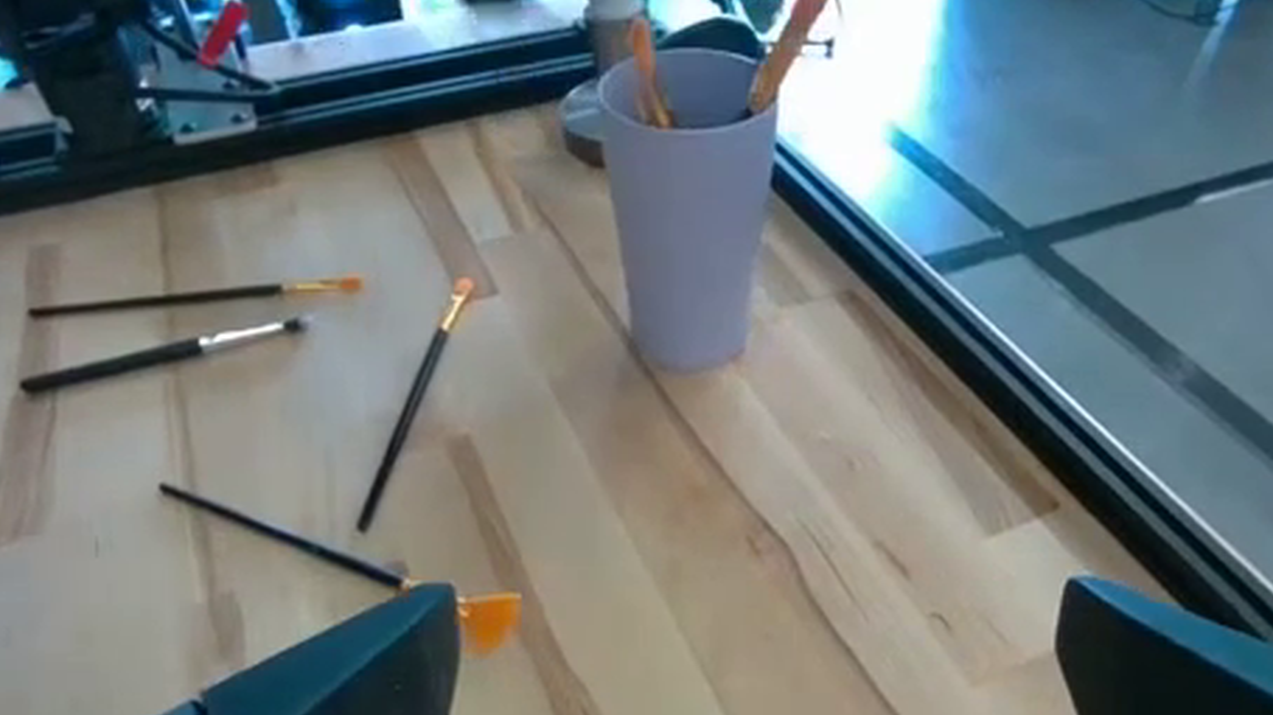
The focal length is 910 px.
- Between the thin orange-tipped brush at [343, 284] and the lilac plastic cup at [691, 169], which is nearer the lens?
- The lilac plastic cup
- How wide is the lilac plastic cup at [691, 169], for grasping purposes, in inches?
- 2.7 inches
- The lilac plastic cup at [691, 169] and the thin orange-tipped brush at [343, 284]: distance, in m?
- 0.234 metres
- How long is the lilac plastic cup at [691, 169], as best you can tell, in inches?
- 5.7 inches
